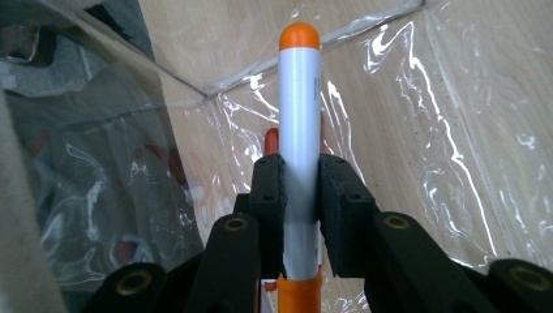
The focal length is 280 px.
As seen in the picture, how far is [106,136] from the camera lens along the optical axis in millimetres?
287

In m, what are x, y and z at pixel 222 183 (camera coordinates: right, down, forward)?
(-0.048, 0.024, 0.254)

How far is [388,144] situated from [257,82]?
122 millimetres

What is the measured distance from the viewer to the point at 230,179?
0.25m

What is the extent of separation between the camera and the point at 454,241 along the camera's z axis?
221 mm

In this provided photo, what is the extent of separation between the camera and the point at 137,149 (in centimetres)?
28.1

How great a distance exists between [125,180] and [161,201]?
42mm

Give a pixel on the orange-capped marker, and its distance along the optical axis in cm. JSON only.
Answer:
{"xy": [299, 137], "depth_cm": 10.3}

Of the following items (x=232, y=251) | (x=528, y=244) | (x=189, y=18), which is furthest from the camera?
(x=189, y=18)

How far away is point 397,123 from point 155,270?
21.7 cm

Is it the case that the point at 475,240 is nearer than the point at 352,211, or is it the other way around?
the point at 352,211

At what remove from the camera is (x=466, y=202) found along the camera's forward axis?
221mm

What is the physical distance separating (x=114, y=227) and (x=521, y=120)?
352 millimetres

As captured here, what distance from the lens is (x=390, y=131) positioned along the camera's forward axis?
23.1 cm

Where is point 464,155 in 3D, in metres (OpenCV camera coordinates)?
(0.149, 0.000, 0.222)

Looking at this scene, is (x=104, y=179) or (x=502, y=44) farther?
(x=104, y=179)

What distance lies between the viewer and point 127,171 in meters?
0.28

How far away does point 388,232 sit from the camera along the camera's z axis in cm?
6.6
